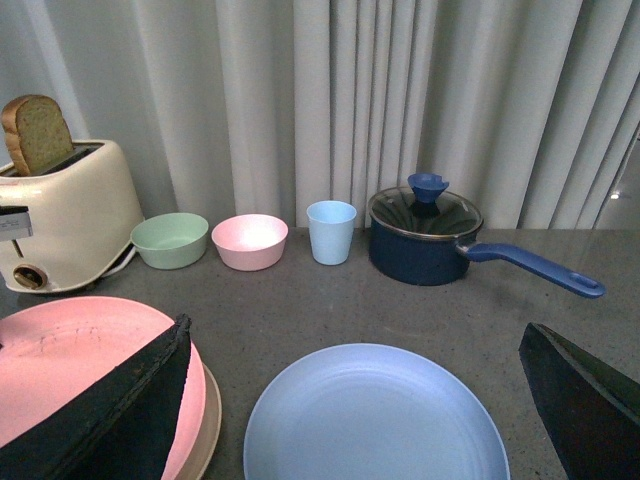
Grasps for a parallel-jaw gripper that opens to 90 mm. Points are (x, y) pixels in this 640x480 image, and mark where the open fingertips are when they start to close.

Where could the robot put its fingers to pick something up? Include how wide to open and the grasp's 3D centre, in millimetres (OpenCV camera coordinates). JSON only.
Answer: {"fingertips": [[302, 236], [358, 239]], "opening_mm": 84, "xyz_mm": [16, -10, 594]}

